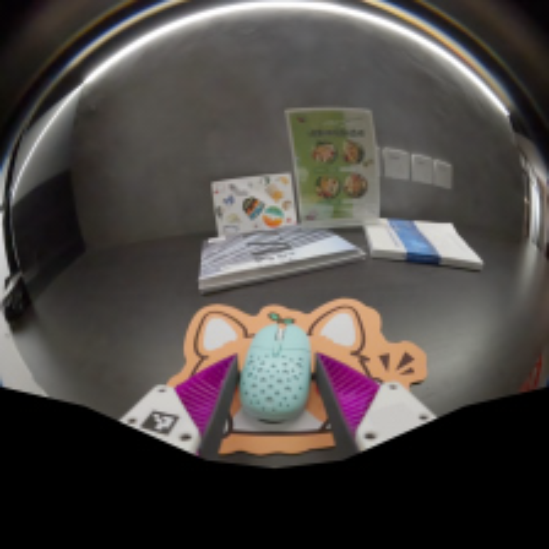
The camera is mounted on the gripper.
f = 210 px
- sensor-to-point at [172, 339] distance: 0.24 metres.
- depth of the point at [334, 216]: 0.51 metres.
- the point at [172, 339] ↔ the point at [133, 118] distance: 0.70 metres.
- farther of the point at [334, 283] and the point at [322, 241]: The point at [322, 241].
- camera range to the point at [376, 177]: 0.45 metres.
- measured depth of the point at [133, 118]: 0.42 metres.
